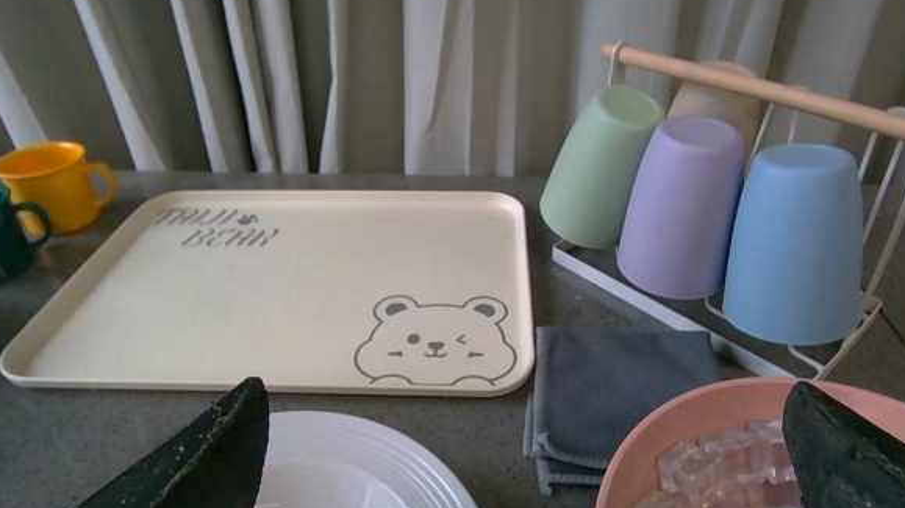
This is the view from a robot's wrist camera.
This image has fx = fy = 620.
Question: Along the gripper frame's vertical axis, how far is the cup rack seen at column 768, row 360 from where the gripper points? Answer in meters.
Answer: down by 0.203 m

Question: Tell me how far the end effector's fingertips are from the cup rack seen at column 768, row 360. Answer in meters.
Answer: 0.380 m

